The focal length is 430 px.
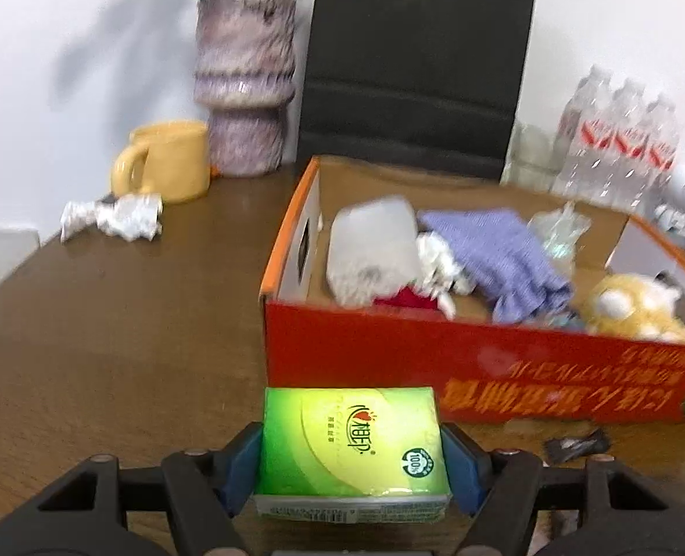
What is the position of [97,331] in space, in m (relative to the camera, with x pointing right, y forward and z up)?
(-0.170, 0.266, -0.033)

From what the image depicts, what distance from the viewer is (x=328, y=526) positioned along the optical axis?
0.166 meters

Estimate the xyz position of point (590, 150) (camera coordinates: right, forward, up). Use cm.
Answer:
(35.3, 53.7, 19.4)

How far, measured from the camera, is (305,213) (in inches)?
12.10

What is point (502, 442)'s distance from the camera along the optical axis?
0.694 feet

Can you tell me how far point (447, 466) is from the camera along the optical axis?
12.7 centimetres

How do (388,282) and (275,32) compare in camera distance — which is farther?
(275,32)

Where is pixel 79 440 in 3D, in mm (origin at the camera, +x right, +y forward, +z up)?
(-141, 189, -82)

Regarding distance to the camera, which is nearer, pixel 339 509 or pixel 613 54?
pixel 339 509

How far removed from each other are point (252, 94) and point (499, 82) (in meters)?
0.294

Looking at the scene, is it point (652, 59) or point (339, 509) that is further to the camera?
point (652, 59)

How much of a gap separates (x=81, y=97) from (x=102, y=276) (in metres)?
0.497

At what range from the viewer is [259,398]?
0.230 meters

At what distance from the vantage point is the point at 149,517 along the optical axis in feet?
0.519

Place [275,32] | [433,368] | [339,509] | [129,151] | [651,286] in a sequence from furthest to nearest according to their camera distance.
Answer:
[275,32], [129,151], [651,286], [433,368], [339,509]

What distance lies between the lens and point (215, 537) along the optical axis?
0.201 feet

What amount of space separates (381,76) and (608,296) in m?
0.355

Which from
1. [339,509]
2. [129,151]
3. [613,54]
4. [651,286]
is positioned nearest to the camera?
[339,509]

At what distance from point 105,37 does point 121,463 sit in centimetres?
68.5

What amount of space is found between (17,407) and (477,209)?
399 mm

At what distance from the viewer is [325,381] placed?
207 millimetres

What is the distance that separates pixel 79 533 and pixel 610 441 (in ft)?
0.873

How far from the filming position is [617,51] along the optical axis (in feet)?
1.631
